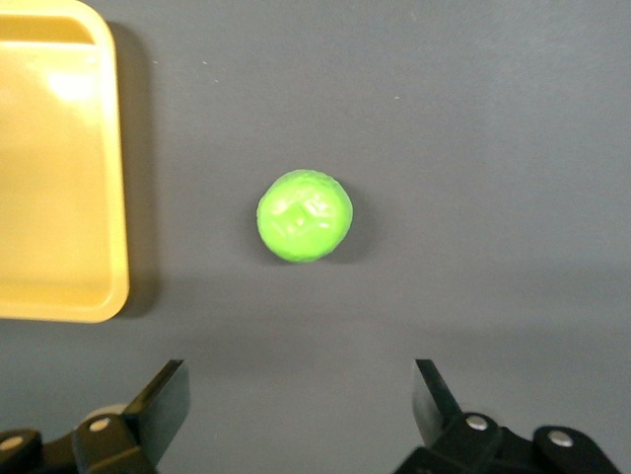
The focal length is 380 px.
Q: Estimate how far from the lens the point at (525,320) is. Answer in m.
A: approx. 0.346m
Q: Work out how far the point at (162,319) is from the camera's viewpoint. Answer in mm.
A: approx. 363mm
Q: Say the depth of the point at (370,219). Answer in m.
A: approx. 0.336m
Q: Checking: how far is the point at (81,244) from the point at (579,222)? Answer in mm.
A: approx. 447mm
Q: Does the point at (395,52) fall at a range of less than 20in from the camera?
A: yes
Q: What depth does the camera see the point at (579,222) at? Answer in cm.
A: approx. 32.8cm
